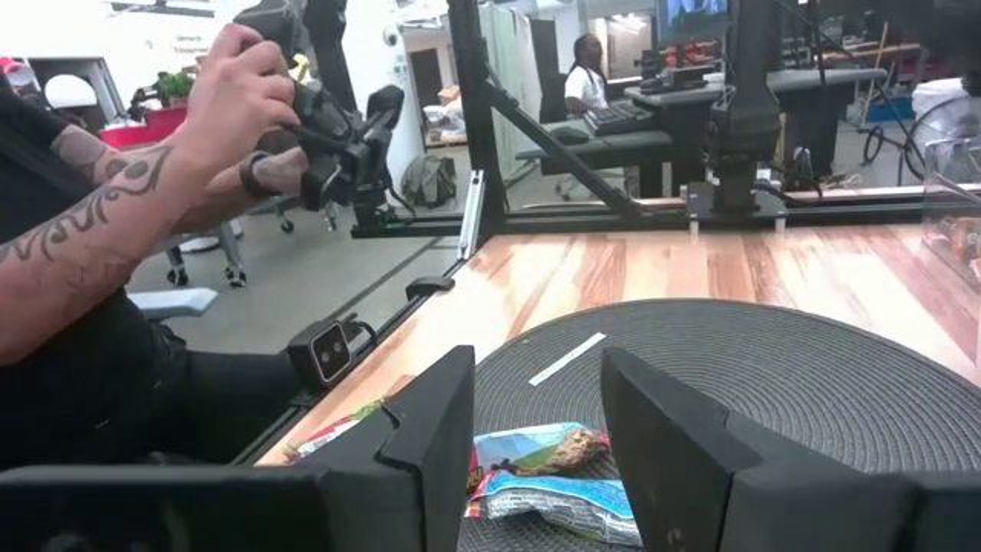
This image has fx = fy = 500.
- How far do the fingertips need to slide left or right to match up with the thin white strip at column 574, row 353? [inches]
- 2.4 inches right
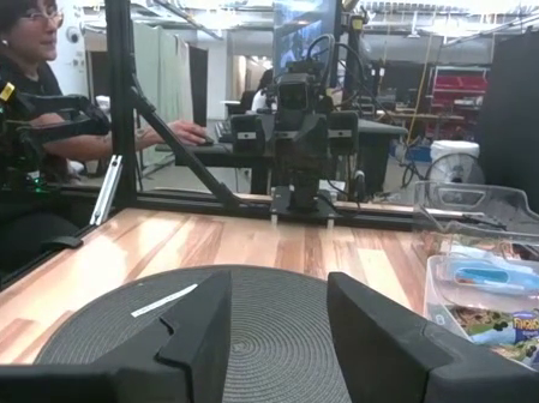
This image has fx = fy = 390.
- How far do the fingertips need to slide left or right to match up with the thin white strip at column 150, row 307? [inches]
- 4.6 inches left
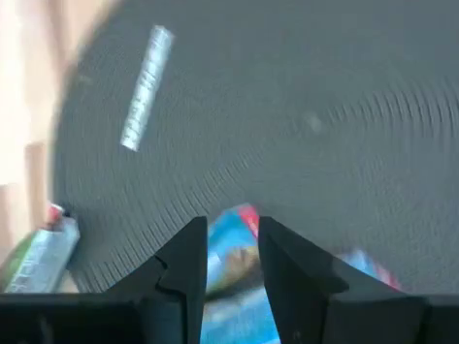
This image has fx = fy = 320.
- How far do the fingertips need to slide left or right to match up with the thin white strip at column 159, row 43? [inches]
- 1.8 inches left
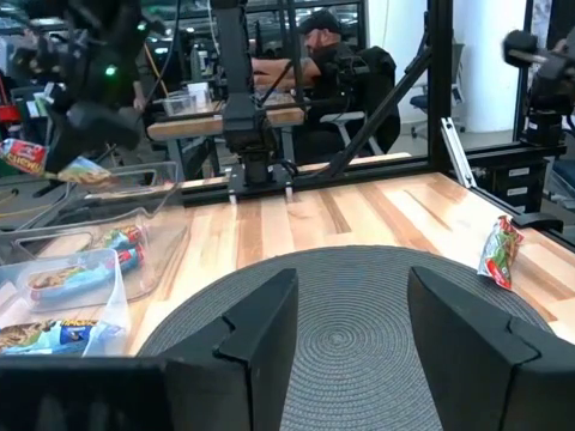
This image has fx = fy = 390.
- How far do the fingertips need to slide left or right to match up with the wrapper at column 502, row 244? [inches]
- 7.6 inches right
